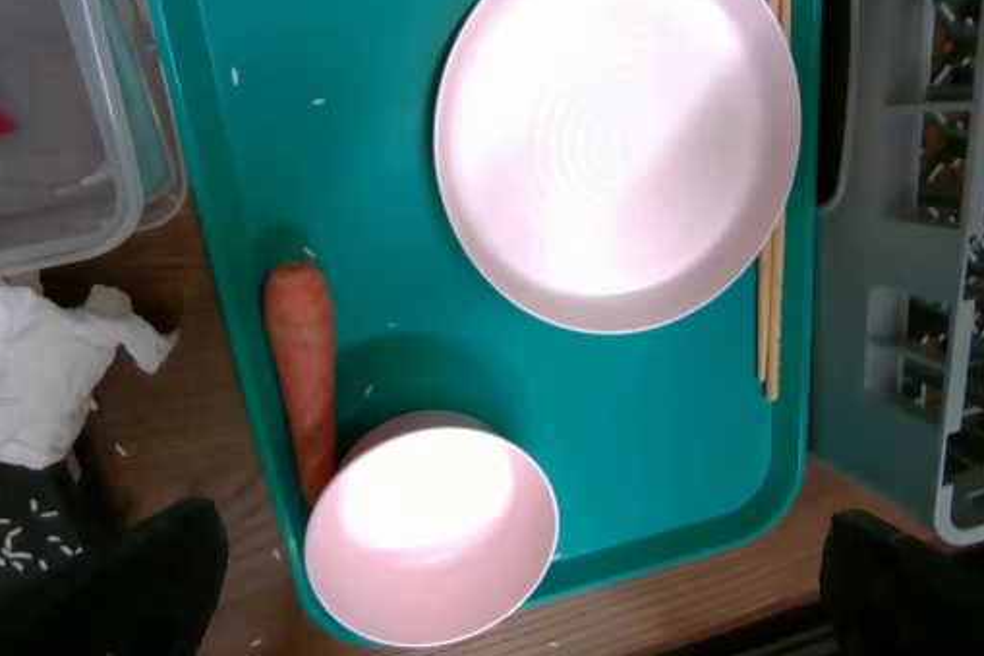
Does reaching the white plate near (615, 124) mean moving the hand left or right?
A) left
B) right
B)
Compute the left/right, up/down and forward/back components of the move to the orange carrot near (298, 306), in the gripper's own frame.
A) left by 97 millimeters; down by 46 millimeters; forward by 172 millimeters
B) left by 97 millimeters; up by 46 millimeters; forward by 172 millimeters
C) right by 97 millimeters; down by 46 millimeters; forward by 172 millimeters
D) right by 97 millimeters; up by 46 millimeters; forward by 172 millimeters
A)
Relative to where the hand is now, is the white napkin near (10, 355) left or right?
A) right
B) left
B)
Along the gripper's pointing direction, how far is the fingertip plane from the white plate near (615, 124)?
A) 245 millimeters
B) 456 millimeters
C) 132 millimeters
A)
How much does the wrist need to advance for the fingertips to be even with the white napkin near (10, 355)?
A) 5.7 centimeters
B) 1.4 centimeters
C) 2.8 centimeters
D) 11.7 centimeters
D)
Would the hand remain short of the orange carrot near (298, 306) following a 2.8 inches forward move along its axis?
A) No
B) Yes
B)
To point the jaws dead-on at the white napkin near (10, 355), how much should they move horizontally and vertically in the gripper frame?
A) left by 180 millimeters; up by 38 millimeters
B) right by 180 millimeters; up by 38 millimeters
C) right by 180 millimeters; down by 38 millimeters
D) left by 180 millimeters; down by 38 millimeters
D)
